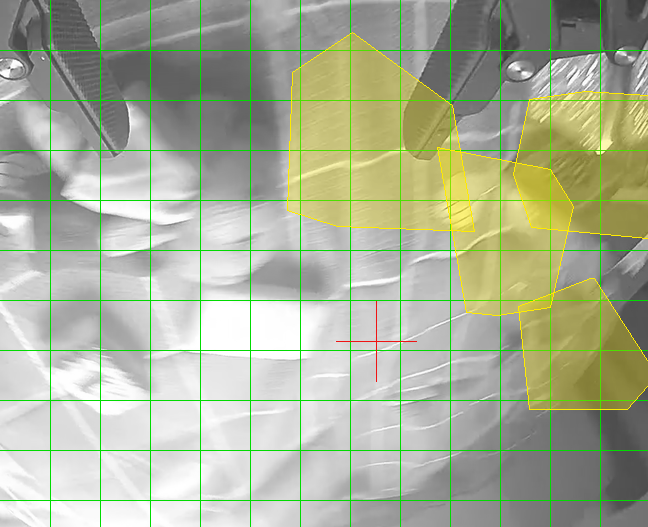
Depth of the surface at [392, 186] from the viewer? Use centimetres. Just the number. 28.8
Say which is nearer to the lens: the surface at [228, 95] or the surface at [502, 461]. surface at [228, 95]
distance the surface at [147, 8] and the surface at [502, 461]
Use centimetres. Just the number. 94.8
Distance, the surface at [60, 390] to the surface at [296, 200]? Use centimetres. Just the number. 23.2
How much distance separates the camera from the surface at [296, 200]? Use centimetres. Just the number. 26.2
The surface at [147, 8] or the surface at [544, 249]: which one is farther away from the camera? surface at [544, 249]
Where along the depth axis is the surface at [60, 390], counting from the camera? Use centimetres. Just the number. 25.9
